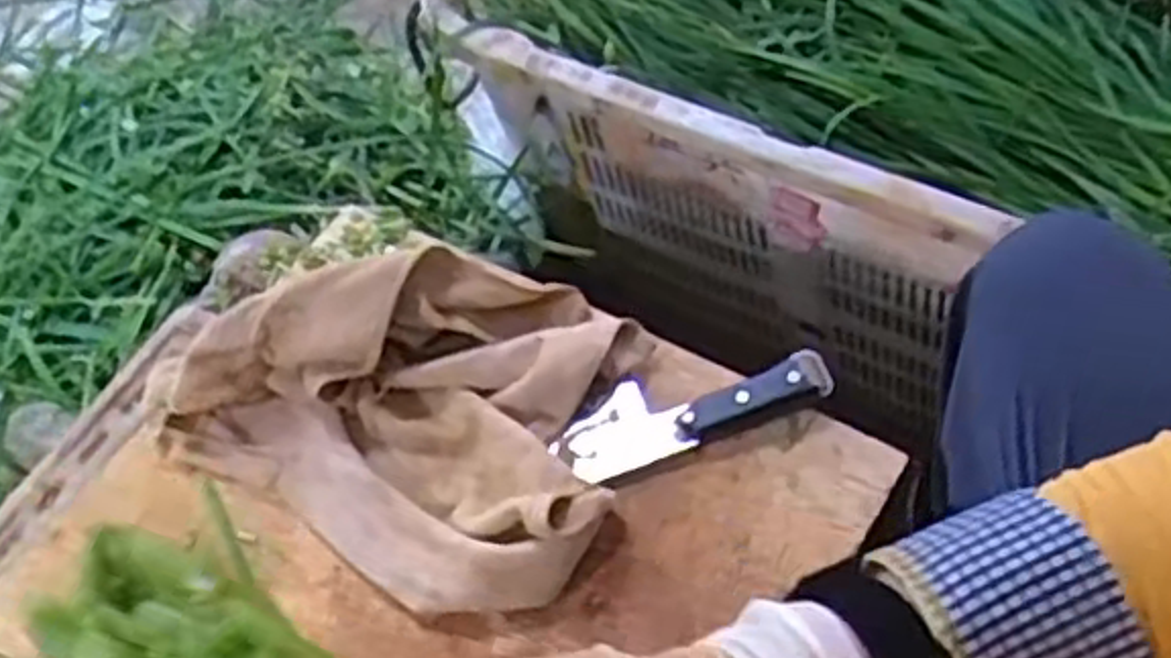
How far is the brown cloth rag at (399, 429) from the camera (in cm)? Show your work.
Endpoints: (205, 325), (573, 577)
True span ≈ 24.6 cm
Span in pixels = √((573 − 205)² + (577 − 325)²) = 446 px
Focal length ≈ 1170 px
Depth = focal length × true span / span in pixels = 1170 × 24.6 / 446 = 64.5 cm
